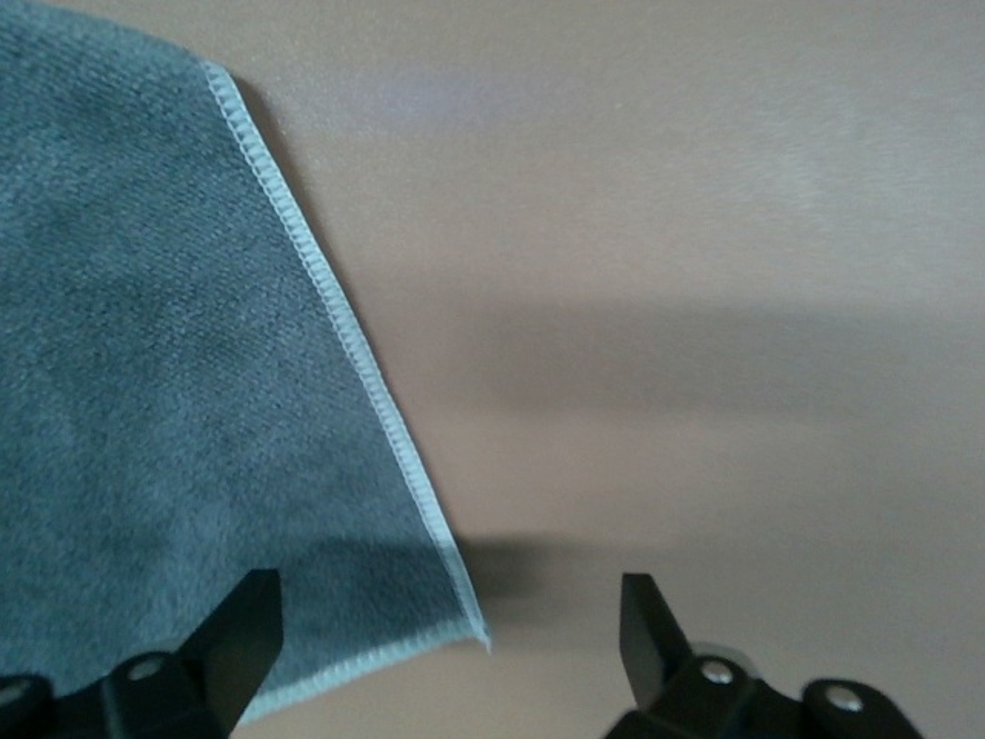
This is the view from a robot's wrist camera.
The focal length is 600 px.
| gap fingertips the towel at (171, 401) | 9 cm |
